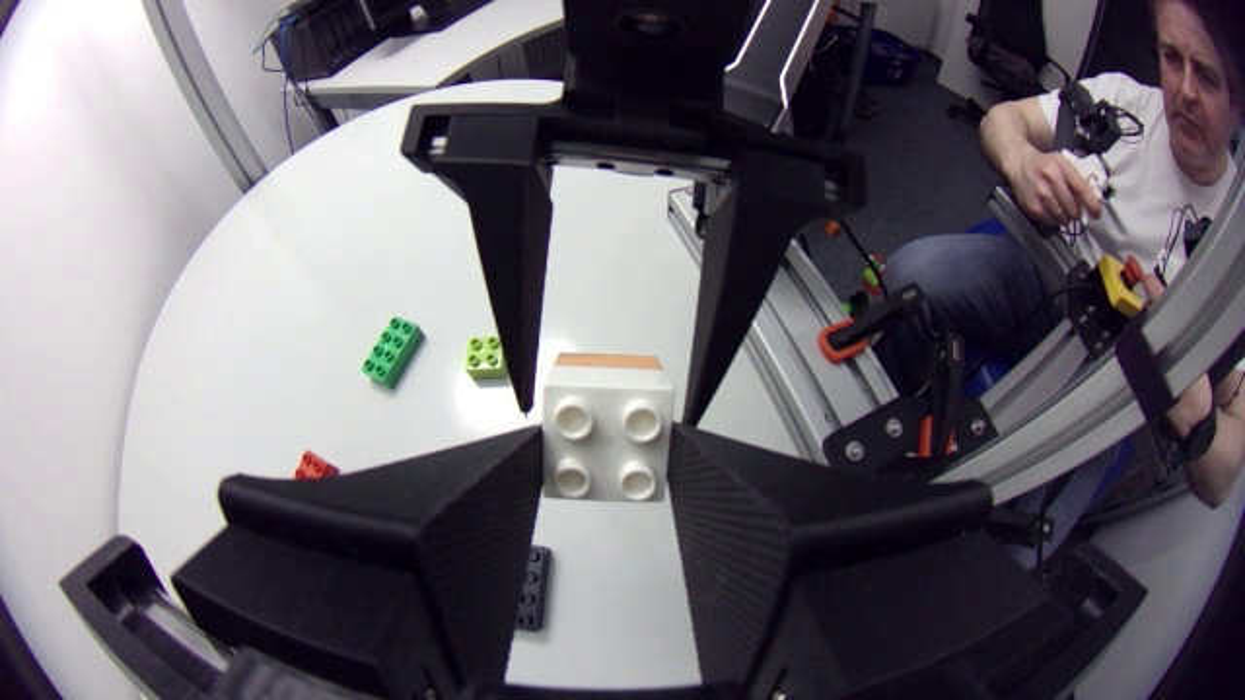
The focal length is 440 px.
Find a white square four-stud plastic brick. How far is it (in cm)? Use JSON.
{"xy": [607, 419], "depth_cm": 10.2}
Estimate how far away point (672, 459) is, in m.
0.097
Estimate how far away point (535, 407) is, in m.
0.349
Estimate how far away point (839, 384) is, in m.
0.292
